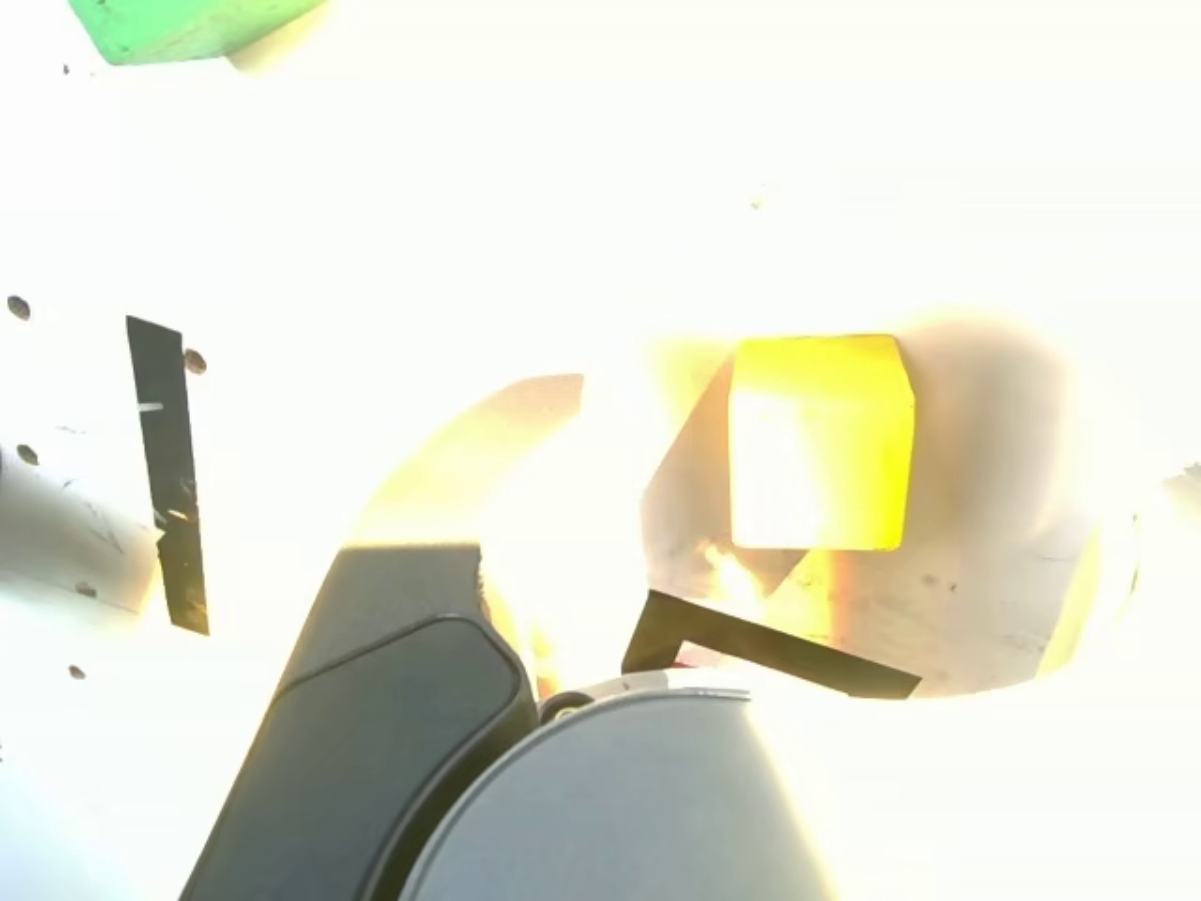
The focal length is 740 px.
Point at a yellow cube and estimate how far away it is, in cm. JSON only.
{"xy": [819, 404], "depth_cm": 16.1}
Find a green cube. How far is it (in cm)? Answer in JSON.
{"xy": [181, 42], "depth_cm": 15.6}
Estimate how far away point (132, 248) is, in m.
0.224
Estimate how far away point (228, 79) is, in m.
0.191
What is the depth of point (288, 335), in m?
0.229
